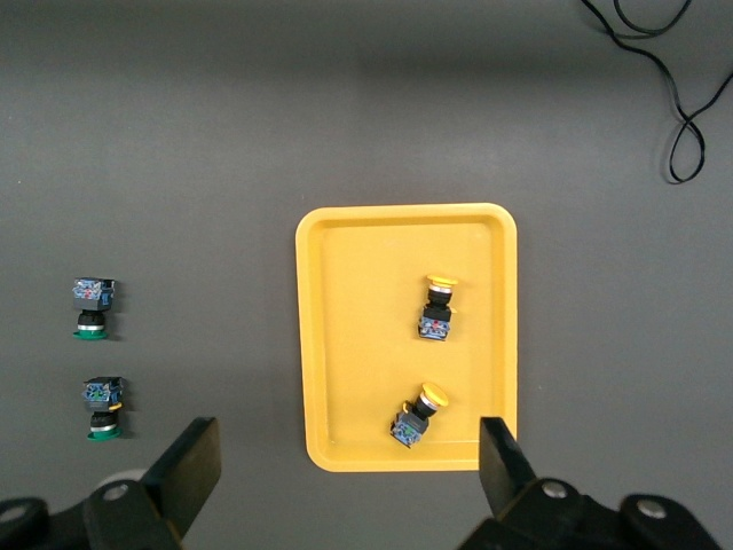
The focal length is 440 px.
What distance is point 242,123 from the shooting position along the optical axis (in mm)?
554

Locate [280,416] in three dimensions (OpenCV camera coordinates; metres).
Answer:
(-0.120, 0.187, 0.591)

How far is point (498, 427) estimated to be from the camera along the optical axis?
137mm

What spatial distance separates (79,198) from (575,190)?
63.3 centimetres

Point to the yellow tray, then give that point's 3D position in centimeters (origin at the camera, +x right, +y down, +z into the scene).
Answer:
(343, 345), at (-3.4, 8.9, 57.6)

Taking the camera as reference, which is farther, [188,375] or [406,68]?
[188,375]

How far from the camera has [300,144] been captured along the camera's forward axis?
55.4cm

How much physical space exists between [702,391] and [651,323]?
0.11 meters

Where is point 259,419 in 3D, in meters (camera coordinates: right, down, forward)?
(-0.148, 0.192, 0.592)

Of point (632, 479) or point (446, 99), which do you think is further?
point (632, 479)

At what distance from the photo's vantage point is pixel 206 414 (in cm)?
59.4

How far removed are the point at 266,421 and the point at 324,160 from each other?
1.148 ft

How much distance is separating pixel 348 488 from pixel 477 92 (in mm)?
540

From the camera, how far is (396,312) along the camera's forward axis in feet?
1.87

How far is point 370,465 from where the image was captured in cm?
56.3

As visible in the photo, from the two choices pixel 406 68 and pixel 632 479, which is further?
pixel 632 479

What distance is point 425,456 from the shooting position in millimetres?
568

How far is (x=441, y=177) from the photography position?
551mm
